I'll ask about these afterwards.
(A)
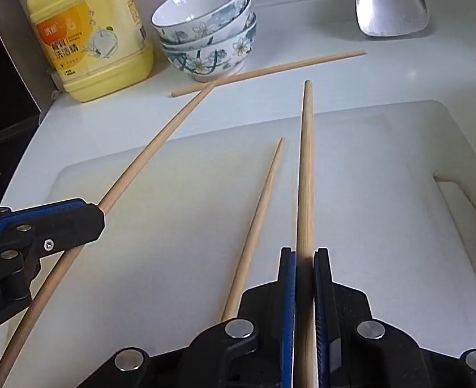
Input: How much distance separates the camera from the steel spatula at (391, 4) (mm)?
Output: 351
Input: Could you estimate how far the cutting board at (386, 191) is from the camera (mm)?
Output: 228
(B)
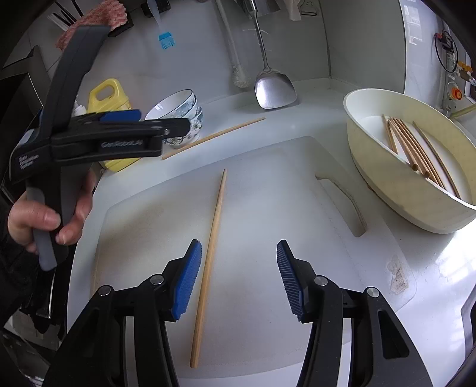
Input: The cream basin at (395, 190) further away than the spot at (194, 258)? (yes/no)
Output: Yes.
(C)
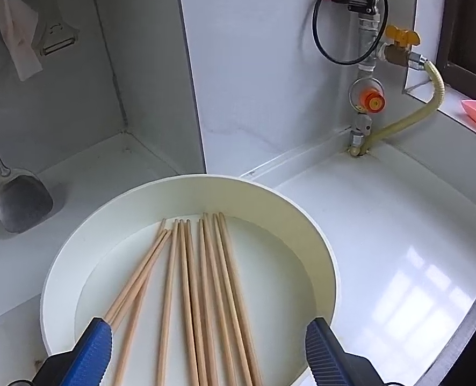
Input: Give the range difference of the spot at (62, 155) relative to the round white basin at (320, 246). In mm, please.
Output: 215
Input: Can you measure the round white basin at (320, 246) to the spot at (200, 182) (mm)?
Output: 165
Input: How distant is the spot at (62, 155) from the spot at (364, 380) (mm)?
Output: 593
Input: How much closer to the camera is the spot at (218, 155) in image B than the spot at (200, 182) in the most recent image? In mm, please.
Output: 88
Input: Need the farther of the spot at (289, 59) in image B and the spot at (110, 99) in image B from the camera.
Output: spot at (289, 59) in image B
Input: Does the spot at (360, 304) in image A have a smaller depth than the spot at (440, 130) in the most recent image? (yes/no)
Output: Yes.
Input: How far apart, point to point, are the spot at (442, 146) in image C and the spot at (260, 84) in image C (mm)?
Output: 295
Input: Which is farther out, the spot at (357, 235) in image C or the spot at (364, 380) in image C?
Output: spot at (357, 235) in image C
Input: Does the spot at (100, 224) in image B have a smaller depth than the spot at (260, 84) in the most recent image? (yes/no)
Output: Yes.
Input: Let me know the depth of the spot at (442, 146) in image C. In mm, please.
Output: 439
